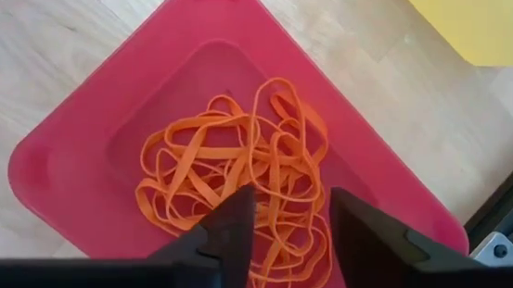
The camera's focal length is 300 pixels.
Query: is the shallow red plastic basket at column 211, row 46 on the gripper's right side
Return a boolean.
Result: false
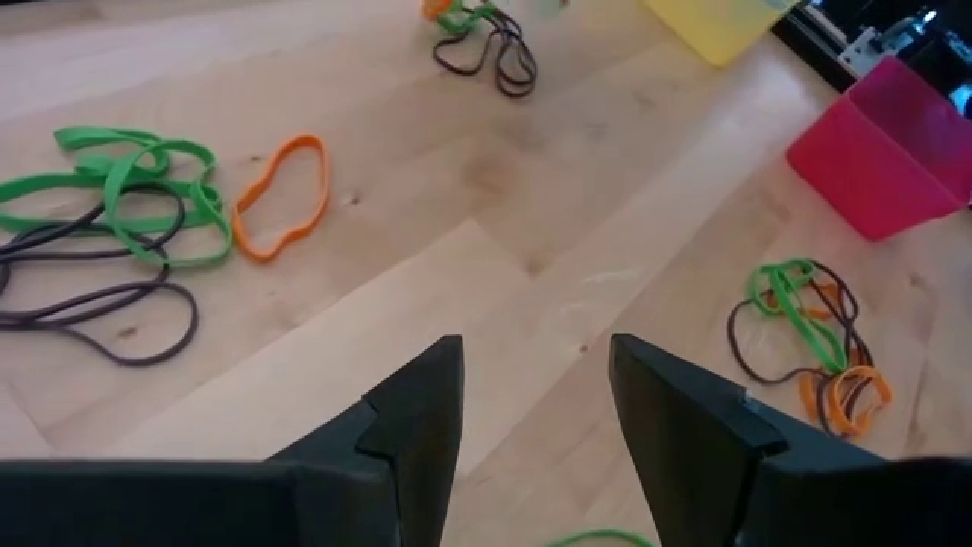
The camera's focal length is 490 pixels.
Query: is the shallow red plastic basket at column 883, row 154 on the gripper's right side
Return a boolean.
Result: true
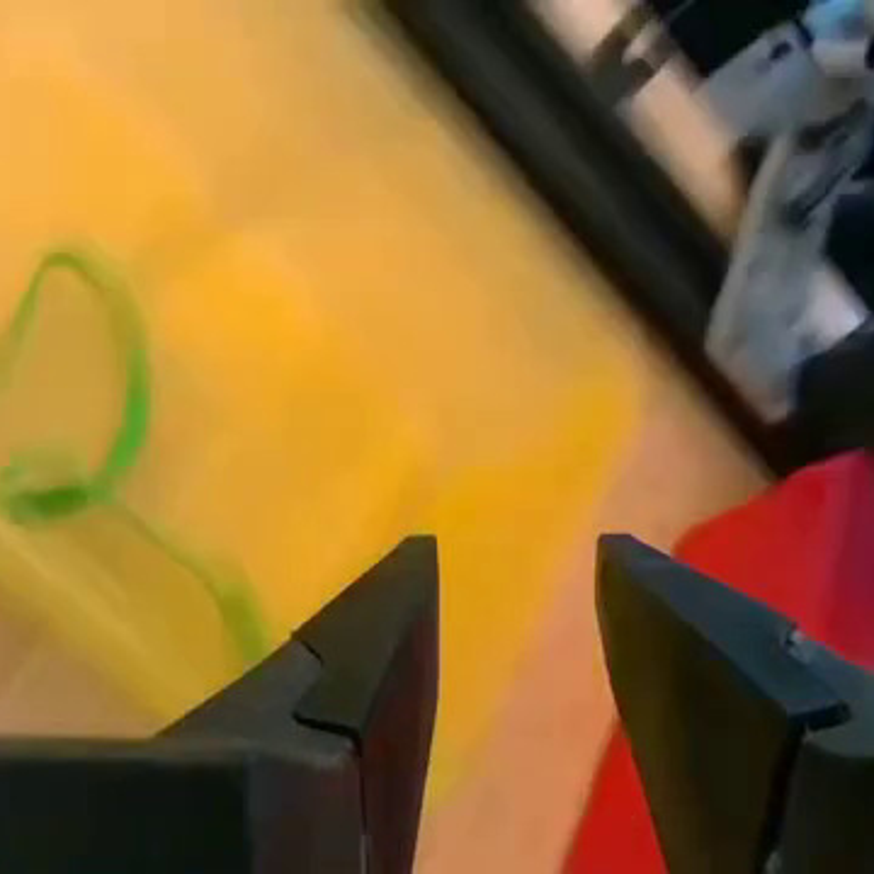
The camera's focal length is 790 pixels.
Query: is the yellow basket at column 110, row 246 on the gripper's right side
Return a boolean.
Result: false
